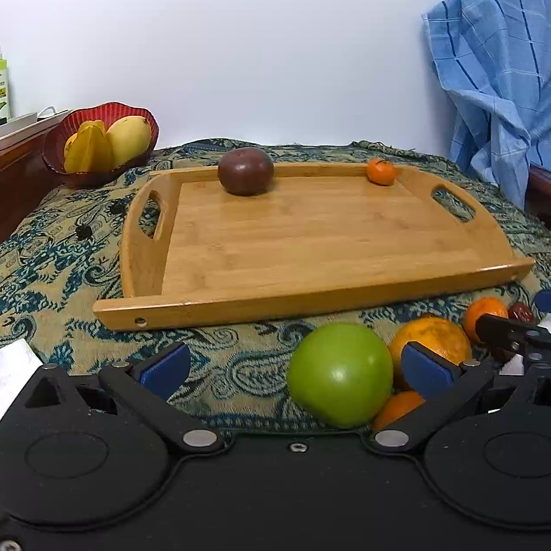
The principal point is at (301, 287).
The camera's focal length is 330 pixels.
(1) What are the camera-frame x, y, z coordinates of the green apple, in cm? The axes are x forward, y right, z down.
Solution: (15.2, 2.0, 5.2)
